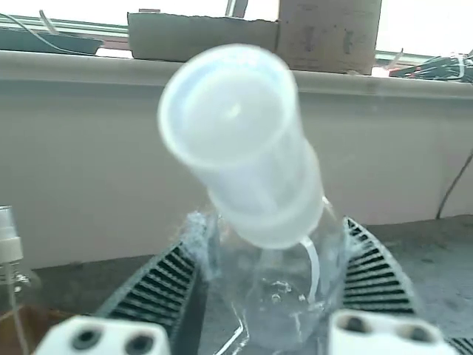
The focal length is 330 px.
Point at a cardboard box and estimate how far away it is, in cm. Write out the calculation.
Location: (168, 37)
Edge pixels: (129, 35), (276, 43)
Apparent size = sqrt((276 - 129)**2 + (43 - 35)**2) = 147 px
Actual size ~ 18.0 cm
Depth = focal length * actual size / apparent size = 330 * 18.0 / 147 = 40.4 cm
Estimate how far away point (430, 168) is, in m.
0.628
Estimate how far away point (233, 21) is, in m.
0.406
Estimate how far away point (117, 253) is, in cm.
47.2
